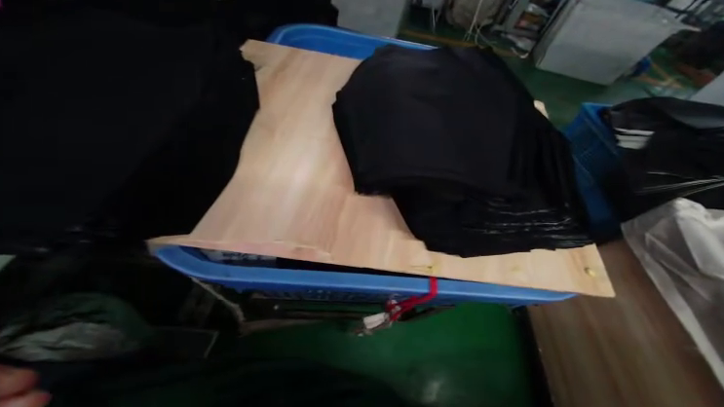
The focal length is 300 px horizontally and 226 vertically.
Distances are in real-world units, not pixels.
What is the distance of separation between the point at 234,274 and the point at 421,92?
0.353 m

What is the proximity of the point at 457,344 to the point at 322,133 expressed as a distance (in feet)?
3.064

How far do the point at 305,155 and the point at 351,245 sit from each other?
16.8 cm

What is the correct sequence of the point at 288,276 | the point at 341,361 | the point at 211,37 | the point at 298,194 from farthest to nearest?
the point at 341,361
the point at 211,37
the point at 298,194
the point at 288,276

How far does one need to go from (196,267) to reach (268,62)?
43.5 cm

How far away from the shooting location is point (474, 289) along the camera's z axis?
0.298m

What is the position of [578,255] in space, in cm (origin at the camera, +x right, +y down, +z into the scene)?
(26.2, 8.4, 33.3)

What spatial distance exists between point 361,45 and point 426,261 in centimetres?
67.6

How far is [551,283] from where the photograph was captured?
0.998 feet

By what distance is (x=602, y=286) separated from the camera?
12.09 inches

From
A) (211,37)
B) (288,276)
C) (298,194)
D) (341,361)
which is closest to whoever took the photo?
(288,276)

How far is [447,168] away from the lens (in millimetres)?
307

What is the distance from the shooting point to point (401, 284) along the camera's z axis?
0.294 m

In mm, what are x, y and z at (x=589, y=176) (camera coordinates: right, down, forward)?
(936, -150, 1142)

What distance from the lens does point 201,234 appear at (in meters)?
0.302

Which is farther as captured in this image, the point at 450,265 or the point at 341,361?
the point at 341,361

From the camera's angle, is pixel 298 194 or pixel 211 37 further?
pixel 211 37

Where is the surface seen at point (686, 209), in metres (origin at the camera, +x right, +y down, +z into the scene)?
(0.601, 0.015, 0.490)

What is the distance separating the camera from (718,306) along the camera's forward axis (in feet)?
1.341

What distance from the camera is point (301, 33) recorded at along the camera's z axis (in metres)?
0.626

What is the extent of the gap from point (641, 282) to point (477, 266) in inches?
21.65

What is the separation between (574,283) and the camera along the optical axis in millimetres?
305
